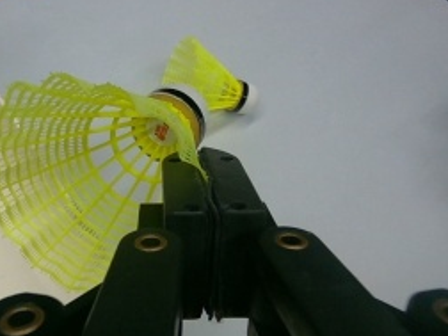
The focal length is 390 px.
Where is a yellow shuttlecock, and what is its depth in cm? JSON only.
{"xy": [194, 70], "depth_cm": 29.1}
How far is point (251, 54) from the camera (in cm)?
37.8
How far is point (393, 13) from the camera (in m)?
0.439
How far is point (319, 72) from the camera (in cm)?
38.4
